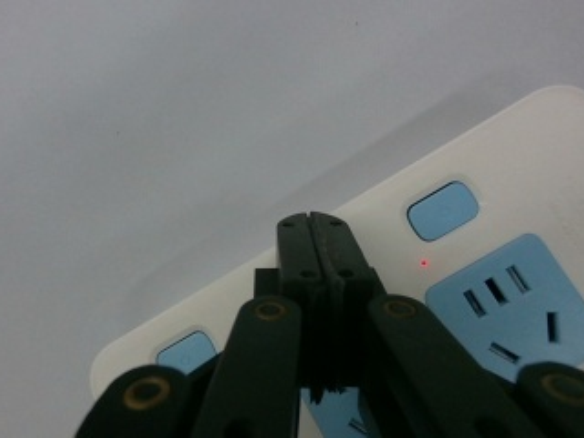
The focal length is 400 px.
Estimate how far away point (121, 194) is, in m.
0.154
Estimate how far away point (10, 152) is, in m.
0.163
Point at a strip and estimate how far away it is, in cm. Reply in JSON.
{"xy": [528, 165], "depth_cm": 10.6}
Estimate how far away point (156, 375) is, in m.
0.060
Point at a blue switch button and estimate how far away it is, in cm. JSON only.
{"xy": [442, 212], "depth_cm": 10.8}
